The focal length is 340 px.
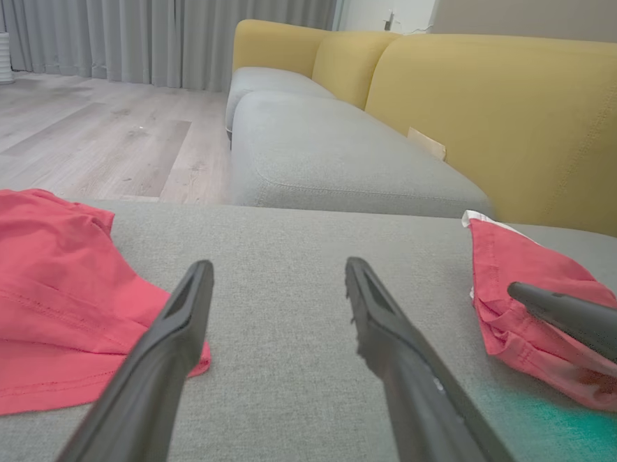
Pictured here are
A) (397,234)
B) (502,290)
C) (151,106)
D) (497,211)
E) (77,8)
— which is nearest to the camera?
(502,290)

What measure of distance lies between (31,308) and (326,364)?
0.658 ft

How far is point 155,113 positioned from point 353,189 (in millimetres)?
2141

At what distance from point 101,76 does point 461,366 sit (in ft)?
13.157

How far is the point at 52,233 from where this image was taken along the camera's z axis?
0.230 meters

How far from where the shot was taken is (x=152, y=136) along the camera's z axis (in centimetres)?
183.1

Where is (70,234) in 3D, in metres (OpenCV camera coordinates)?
(-0.177, 0.002, 0.237)

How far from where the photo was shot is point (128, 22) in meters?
3.037

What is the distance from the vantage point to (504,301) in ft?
0.892

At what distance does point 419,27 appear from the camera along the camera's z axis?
1857mm

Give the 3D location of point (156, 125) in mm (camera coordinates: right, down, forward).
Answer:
(-952, -668, 2072)

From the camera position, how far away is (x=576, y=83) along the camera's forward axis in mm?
690

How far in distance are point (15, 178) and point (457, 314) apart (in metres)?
1.510

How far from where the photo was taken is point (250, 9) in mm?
3239

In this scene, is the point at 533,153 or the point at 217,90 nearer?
the point at 533,153

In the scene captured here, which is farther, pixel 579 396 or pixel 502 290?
pixel 502 290

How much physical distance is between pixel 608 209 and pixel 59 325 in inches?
37.57

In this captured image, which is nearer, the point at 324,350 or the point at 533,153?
the point at 324,350

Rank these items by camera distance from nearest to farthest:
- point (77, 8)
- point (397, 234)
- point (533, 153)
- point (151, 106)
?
point (397, 234)
point (533, 153)
point (151, 106)
point (77, 8)

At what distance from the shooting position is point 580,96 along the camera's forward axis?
26.78 inches

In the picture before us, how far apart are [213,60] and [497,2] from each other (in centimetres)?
277.3

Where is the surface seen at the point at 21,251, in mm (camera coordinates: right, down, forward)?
(-202, 14, 219)

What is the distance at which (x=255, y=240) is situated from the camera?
0.368 metres
